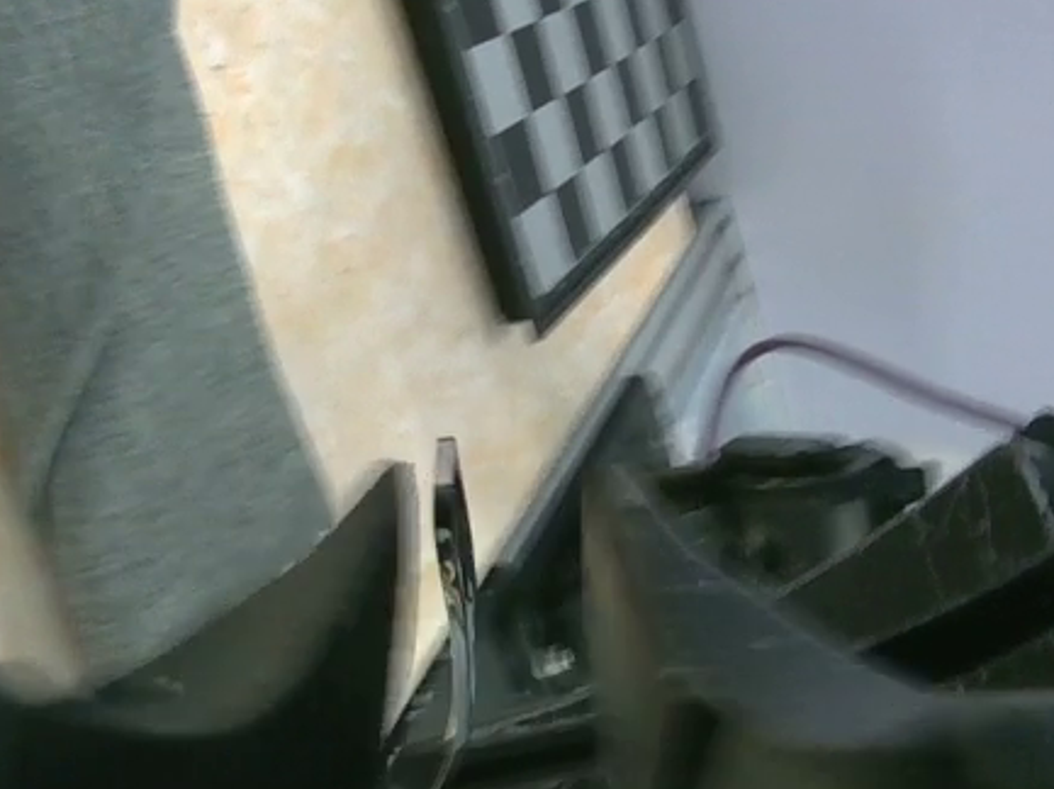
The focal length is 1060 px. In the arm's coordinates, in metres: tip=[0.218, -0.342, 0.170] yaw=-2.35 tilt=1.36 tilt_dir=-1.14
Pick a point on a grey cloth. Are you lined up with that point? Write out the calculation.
Grey cloth: pixel (171, 497)
Where the gripper would land, going straight down: (501, 490)
Offset right in the image ≈ 0.053 m (as if seen from straight overhead; perspective puts the point's pixel left of the landing spot)
Offset up in the image ≈ 0.016 m
Image right, in the arm's axes = (cos(yaw), sin(yaw)) = (cos(-2.35), sin(-2.35)) = (-0.703, -0.711)
Image up, in the arm's axes = (-sin(yaw), cos(yaw)) = (0.711, -0.703)
Move = offset right × image right + offset up × image up = 0.053 × (-0.703, -0.711) + 0.016 × (0.711, -0.703) = (-0.026, -0.049) m
Target = tip + move = (0.218, -0.342) + (-0.026, -0.049) = (0.192, -0.391) m
Length of the move = √((-0.026)² + (-0.049)²) = 0.055 m
Lined up (within 0.02 m)? 0.055 ≥ 0.02, so no
